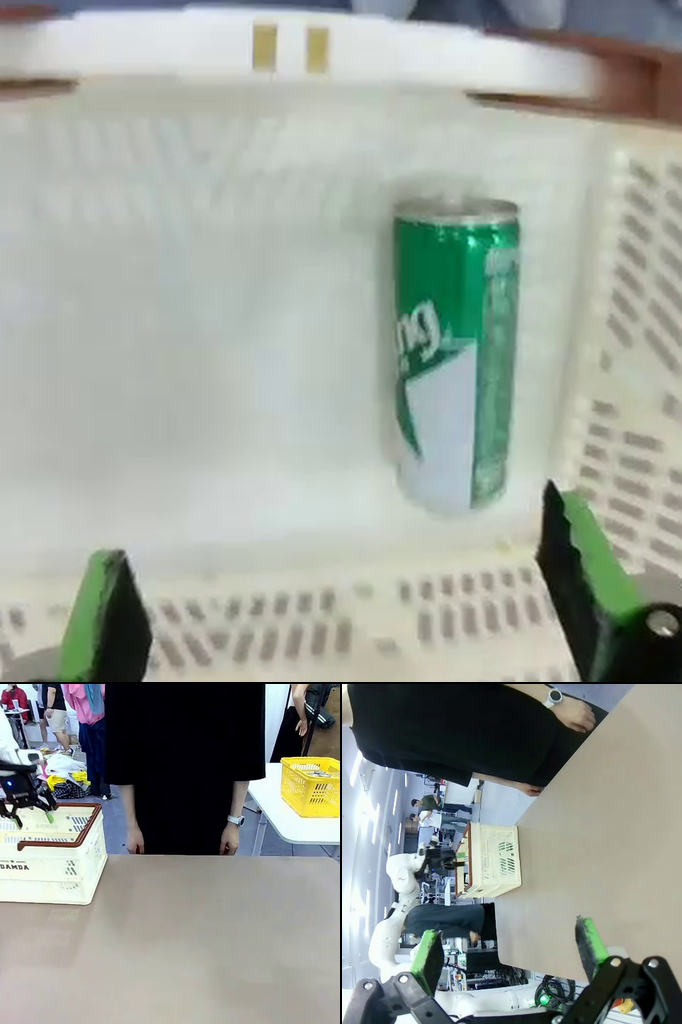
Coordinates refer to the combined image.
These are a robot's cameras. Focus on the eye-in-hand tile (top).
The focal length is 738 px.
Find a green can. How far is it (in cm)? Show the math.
Position in the image: (459, 351)
Endpoints: (395, 356), (514, 356)
Apparent span = 514 - 395 = 119 px
Real span: about 5.0 cm
Distance = focal length * real span / apparent span = 738 * 5.0 / 119 = 31.0 cm
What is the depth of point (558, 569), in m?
0.123
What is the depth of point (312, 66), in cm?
10.1
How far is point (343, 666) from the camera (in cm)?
29.7
